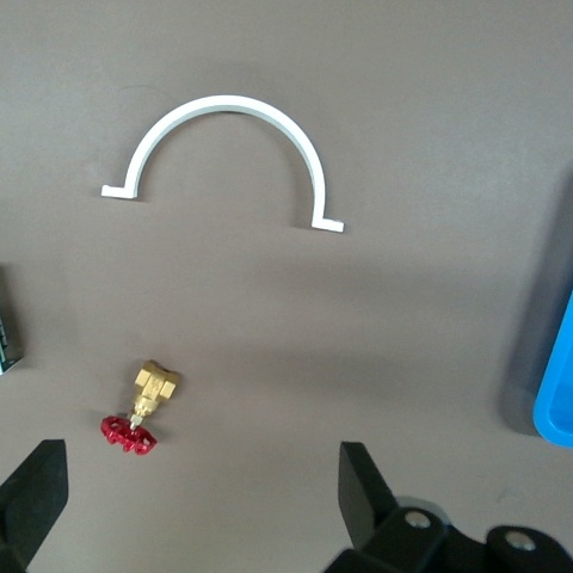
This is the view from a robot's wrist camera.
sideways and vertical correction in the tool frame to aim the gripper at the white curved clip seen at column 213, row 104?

Left by 0.5 cm / up by 18.9 cm

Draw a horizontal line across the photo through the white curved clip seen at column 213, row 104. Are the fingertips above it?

No

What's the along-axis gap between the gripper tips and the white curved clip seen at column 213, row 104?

Approximately 21.0 cm

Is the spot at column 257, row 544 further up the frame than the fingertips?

No

